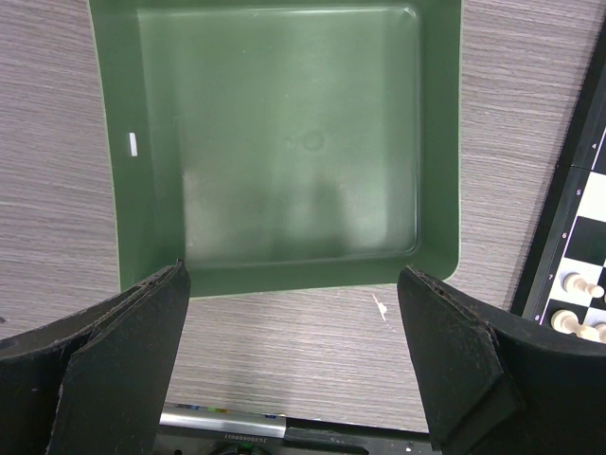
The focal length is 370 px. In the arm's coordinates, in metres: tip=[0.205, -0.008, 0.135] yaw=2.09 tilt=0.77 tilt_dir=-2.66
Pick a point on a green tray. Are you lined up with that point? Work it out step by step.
Green tray: pixel (282, 133)
Where the gripper would land if it went straight down: (290, 236)
Gap right in the picture ≈ -0.006 m
Gap up in the picture ≈ 0.072 m
Picture right, in the arm's axes = (cos(yaw), sin(yaw)) = (cos(2.09), sin(2.09)) = (-0.496, 0.868)
Picture up, in the arm's axes = (-sin(yaw), cos(yaw)) = (-0.868, -0.496)
Move = gap right × picture right + gap up × picture up = -0.006 × (-0.496, 0.868) + 0.072 × (-0.868, -0.496) = (-0.060, -0.041) m
New position = tip + move = (0.205, -0.008) + (-0.060, -0.041) = (0.145, -0.049) m
Length of the move = √((-0.060)² + (-0.041)²) = 0.073 m
Lined up (within 0.02 m)? 0.073 ≥ 0.02, so no
